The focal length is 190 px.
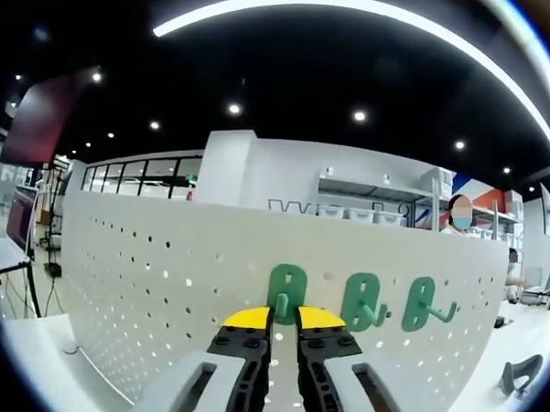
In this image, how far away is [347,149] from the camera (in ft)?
8.769

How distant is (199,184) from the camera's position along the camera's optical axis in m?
2.608

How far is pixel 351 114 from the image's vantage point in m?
2.474

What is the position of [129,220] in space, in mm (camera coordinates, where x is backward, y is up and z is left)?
(-158, -12, 151)

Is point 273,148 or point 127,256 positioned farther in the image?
point 273,148

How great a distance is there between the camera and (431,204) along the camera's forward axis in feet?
6.940

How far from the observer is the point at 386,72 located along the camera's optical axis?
1546 millimetres

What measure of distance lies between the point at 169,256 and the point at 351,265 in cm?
14.2

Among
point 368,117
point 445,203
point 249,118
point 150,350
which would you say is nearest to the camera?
point 150,350

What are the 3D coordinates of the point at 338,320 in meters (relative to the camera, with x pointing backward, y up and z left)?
(-0.085, -0.060, -0.033)

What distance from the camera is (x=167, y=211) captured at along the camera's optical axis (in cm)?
14.9

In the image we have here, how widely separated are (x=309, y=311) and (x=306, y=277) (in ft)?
0.082

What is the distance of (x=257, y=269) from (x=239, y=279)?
1.6 cm

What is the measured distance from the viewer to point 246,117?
117.57 inches

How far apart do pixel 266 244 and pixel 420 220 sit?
2993 millimetres

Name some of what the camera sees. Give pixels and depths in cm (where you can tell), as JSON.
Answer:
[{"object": "pegboard", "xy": [153, 284], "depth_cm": 14.1}, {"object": "grey hook", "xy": [521, 374]}, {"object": "green hook", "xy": [283, 291], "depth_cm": 12.1}]

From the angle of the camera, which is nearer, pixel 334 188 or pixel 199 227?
pixel 199 227

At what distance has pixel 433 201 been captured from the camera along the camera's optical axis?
1717 mm
